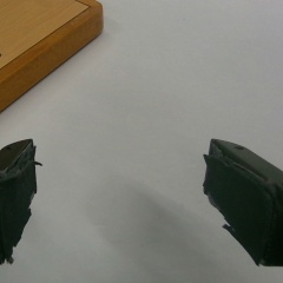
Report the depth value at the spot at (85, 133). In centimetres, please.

15.2 cm

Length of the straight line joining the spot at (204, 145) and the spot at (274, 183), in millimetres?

83 mm

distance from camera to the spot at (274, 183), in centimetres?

7.3 cm

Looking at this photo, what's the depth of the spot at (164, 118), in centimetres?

16.3 cm

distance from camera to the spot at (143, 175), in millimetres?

141 mm

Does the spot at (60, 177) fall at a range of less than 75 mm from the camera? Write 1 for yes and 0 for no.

0

